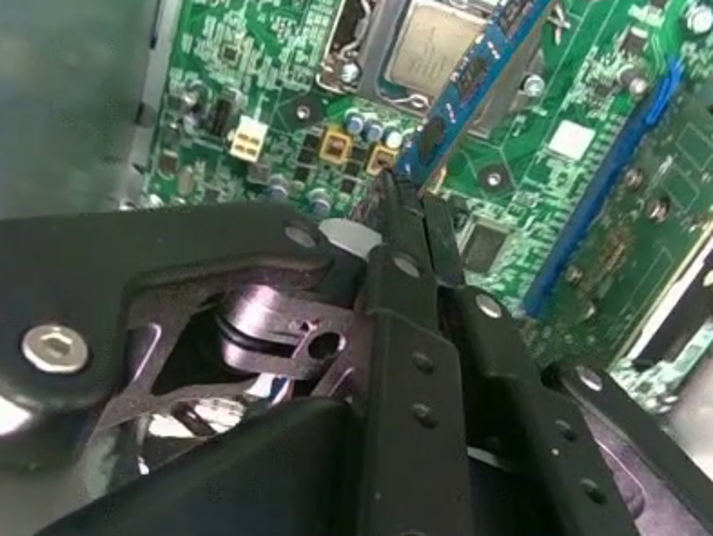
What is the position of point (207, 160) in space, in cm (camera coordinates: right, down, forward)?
(-5.6, -4.0, 26.9)

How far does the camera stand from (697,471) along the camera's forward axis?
0.11 m

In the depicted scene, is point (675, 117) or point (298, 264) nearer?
point (298, 264)

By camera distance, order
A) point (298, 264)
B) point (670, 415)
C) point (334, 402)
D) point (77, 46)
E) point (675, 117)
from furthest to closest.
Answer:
point (670, 415) → point (675, 117) → point (77, 46) → point (298, 264) → point (334, 402)

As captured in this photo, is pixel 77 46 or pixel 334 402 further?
pixel 77 46

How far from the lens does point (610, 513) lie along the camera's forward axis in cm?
8.5

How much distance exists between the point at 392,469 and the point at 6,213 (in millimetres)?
122

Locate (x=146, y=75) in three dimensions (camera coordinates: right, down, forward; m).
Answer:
(-0.077, -0.070, 0.261)

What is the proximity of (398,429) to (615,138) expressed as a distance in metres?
0.21

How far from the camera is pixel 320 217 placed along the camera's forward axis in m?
0.28

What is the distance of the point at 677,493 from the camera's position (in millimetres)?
104

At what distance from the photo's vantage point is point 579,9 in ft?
0.78

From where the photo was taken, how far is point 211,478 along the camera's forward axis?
7.3cm

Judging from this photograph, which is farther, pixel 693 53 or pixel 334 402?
pixel 693 53

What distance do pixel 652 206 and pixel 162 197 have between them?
175 mm

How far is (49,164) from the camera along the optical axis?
0.18 metres

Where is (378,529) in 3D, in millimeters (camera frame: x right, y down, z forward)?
(2, 24, 66)

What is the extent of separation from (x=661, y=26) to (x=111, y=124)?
18.5cm

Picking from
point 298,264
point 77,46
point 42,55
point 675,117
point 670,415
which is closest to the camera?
point 298,264

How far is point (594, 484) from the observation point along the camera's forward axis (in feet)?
0.29

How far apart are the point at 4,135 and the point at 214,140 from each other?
4.89 inches

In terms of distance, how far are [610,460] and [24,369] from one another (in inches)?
3.40

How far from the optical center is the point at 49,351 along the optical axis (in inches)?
2.86
